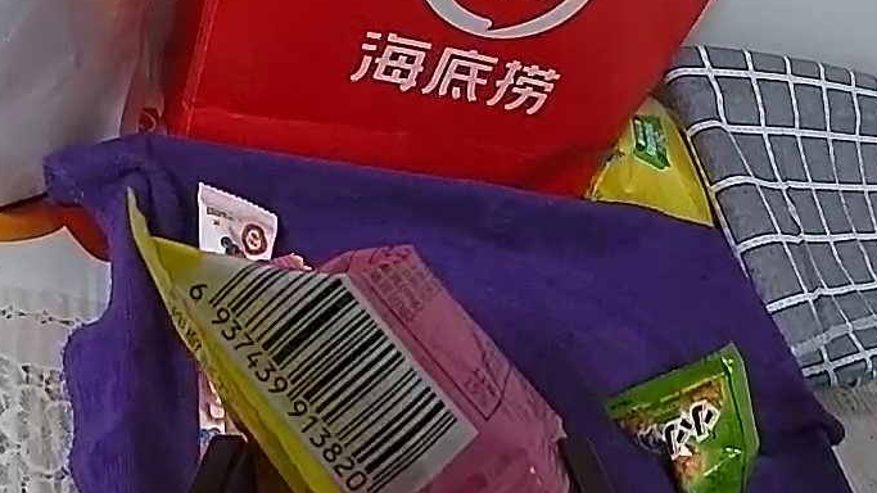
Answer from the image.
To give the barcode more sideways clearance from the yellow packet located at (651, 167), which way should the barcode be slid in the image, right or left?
left
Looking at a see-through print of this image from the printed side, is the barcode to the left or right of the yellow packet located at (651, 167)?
left
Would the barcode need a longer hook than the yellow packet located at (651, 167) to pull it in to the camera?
no
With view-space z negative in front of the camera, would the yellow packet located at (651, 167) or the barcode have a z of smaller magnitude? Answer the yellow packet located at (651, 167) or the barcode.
the barcode
